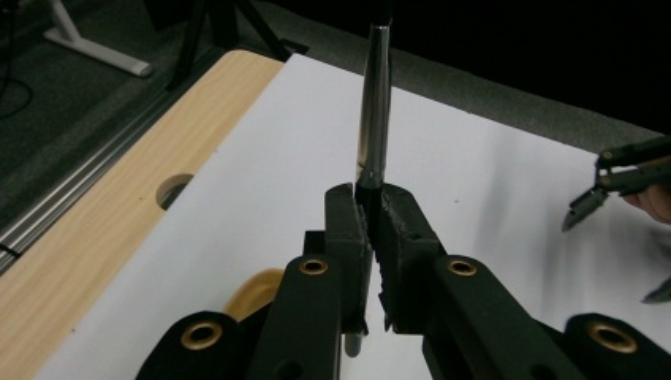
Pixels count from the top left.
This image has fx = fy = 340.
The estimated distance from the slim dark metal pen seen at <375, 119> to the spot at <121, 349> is 11.0 in.
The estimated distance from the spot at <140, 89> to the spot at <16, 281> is 49.0 in.
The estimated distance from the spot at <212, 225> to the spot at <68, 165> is 43.7 in.
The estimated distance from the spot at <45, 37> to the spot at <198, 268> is 68.3 in.
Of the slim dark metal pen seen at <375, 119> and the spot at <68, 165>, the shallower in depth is the slim dark metal pen seen at <375, 119>.
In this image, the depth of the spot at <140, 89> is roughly 52.8 in.
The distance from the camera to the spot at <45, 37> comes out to 56.5 in.
